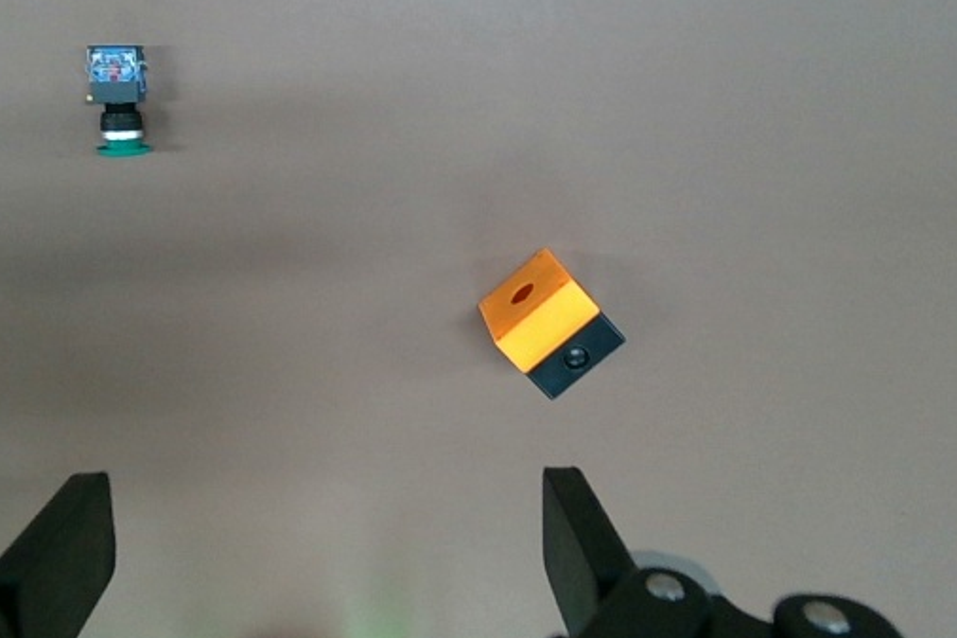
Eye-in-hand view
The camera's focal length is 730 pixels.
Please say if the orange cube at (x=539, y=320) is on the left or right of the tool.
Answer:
right
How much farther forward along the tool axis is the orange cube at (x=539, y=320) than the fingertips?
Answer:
35.1 cm
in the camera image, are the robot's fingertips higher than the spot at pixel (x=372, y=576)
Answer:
yes
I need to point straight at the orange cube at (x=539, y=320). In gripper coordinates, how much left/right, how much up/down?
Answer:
right: 13.0 cm, down: 5.6 cm
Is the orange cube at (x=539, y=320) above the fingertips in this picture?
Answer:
yes
